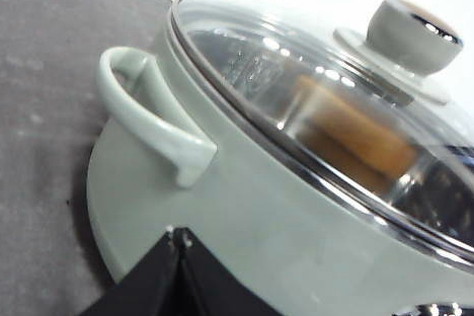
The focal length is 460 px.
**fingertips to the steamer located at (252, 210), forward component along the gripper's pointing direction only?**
0.049 m

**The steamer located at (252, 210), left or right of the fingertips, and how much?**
0.030 m right

